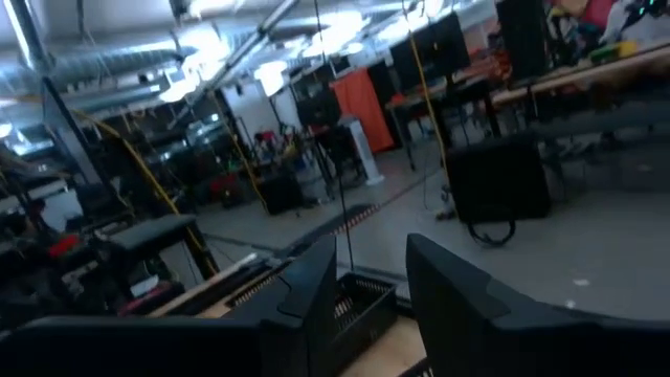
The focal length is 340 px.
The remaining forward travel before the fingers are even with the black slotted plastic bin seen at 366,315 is 25 cm.
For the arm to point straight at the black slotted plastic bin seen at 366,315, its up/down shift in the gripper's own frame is 24 cm down.
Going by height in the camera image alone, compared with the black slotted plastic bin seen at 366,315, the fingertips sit higher.
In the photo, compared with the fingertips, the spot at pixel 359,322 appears lower.
